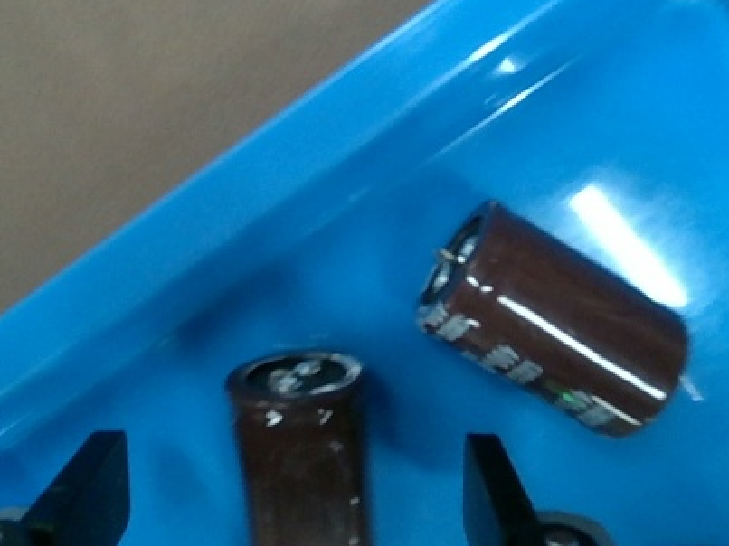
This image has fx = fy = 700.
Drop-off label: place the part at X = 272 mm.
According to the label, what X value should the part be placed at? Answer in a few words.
272 mm
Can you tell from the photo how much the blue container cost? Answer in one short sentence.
No, the photo can't tell me its price.
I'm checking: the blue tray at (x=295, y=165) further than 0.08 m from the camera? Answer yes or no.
Yes
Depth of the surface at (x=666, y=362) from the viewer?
The camera is 0.137 m from the surface at (x=666, y=362).
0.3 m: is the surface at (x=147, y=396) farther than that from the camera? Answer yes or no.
No
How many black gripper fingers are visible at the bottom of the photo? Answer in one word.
Two
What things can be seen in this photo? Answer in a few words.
Brown cylinders, blue tray, black gripper fingers, brown surface
